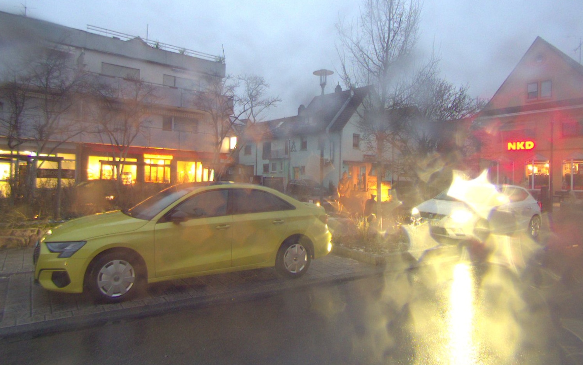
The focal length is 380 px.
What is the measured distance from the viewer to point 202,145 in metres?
26.6

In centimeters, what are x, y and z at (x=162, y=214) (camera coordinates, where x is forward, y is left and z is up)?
(492, 170, -40)

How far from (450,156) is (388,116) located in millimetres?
11363

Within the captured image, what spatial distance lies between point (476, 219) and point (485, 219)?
42 centimetres

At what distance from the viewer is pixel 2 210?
8.39 metres

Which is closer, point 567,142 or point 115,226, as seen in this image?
point 115,226

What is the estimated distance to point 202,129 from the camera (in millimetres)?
28147

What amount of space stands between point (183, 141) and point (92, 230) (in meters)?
22.0

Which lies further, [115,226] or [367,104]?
[367,104]

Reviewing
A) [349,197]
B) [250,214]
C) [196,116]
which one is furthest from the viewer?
[196,116]

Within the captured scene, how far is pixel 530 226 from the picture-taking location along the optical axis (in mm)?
11047

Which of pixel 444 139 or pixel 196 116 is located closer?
pixel 444 139

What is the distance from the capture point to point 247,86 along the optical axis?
10598 millimetres

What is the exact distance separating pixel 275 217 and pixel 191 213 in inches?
50.4

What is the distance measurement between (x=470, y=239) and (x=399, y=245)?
2443 mm

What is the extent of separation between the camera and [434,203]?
9.89 m

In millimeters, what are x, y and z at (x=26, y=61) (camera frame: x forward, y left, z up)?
(8280, 6068, 2666)

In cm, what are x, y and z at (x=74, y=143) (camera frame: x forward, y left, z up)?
(2162, 1282, 218)

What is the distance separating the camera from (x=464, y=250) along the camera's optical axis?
9166 millimetres

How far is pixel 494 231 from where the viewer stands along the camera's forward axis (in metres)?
9.93

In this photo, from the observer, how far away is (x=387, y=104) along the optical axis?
849 cm

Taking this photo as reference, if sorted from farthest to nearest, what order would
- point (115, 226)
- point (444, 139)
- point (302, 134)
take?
point (302, 134), point (444, 139), point (115, 226)

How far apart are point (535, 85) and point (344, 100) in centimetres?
3101
